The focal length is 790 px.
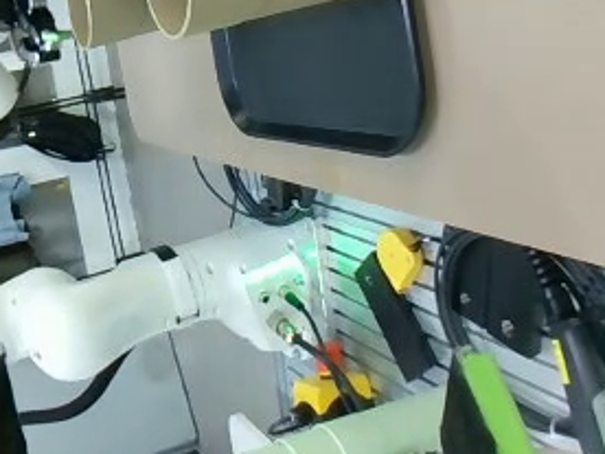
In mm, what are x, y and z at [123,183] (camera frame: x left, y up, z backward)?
(1030, 248, -4516)

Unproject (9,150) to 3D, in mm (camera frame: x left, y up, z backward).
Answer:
(1611, 410, -4171)

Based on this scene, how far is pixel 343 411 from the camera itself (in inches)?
39.53

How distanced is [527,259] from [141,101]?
0.648 metres

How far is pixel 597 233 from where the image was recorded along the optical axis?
429mm

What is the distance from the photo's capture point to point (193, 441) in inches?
190.69

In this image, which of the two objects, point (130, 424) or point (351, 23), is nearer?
point (351, 23)

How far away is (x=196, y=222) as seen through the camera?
3671 mm

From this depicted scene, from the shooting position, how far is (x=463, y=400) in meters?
0.128

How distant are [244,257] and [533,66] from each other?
2.176 feet

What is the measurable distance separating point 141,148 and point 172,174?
1.596 ft

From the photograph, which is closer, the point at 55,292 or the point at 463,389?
the point at 463,389

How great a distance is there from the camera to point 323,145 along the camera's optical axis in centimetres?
65.5

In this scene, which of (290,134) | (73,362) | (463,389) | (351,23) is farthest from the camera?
(73,362)

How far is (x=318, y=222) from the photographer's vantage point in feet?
3.390

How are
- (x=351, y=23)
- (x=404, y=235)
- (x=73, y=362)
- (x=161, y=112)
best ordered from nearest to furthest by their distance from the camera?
(x=351, y=23)
(x=404, y=235)
(x=73, y=362)
(x=161, y=112)

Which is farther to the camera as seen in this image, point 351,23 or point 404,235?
point 404,235

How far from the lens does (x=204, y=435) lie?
4546 millimetres

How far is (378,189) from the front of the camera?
2.039ft

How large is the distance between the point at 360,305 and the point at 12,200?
3461mm

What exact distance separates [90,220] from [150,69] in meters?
3.547

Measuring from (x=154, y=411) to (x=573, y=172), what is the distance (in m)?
4.540

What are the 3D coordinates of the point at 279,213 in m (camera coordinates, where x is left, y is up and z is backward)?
(0.030, 0.017, -1.061)
